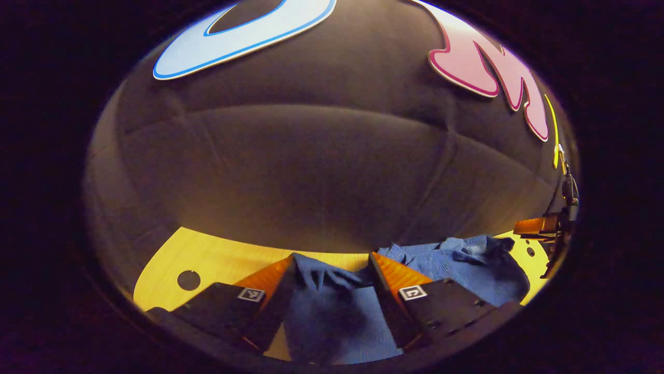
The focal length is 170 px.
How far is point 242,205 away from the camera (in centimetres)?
20.3

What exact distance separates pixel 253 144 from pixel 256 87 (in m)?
0.068

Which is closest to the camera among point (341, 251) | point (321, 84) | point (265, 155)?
point (321, 84)

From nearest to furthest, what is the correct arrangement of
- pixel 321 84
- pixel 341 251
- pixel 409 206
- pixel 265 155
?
pixel 321 84 < pixel 265 155 < pixel 409 206 < pixel 341 251

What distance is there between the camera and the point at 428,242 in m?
0.269

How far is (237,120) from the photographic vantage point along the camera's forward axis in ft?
0.438

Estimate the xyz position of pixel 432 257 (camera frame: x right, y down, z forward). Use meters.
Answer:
(0.187, 0.139, 0.245)

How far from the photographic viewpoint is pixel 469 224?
23.7 cm

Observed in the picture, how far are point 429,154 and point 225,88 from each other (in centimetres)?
23.2

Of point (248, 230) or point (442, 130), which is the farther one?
point (248, 230)

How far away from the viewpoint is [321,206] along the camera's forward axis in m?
0.204

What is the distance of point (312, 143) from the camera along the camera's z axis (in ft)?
0.503

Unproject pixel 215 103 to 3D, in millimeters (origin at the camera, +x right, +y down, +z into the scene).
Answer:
(-123, -105, 118)

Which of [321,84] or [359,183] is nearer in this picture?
[321,84]

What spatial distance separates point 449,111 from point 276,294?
23.5cm

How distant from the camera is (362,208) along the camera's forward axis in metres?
0.205

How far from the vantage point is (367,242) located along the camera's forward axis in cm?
25.6

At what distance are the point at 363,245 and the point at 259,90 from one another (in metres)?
0.285

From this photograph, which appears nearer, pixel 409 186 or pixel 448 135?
pixel 448 135

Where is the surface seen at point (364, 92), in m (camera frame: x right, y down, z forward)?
(0.029, -0.100, 0.122)

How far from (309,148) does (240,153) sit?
0.077m

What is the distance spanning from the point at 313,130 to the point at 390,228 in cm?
18.8

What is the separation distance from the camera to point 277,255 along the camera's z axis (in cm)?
26.5
